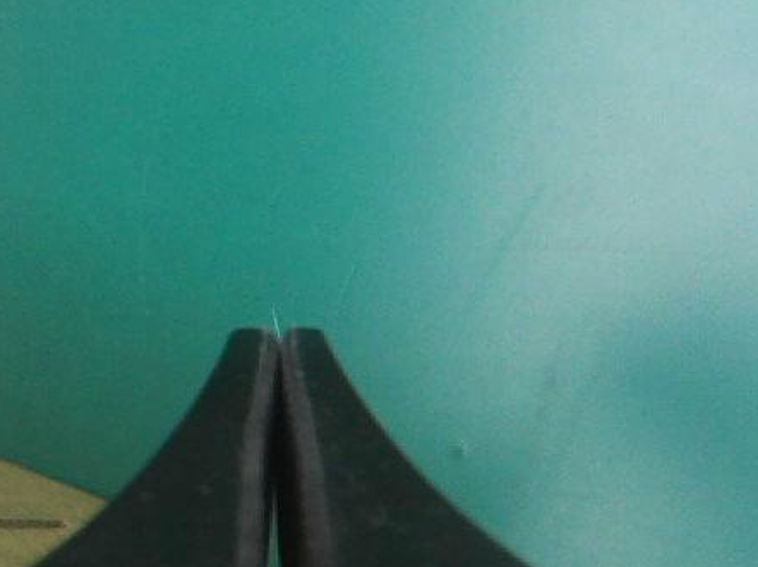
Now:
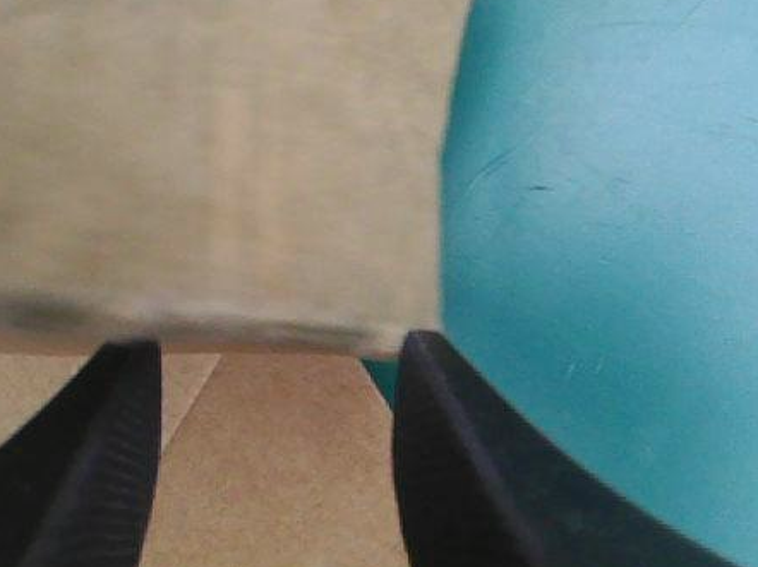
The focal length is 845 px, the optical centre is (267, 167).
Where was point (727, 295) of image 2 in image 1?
out of view
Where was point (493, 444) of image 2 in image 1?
on the gripper
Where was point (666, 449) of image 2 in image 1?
out of view
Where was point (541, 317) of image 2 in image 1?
out of view
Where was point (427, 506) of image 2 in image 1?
on the gripper
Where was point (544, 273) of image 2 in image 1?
out of view
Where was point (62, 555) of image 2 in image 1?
on the gripper
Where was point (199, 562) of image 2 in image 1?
out of view
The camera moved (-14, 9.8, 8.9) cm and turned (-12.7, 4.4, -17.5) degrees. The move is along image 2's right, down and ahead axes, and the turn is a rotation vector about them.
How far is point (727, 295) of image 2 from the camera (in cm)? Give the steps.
In image 1: out of view, so can't triangulate
Depth by eye ≈ 20.8 cm
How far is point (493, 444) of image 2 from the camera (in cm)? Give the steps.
In image 1: it moves with the camera, so can't triangulate
Depth by eye ≈ 8.8 cm
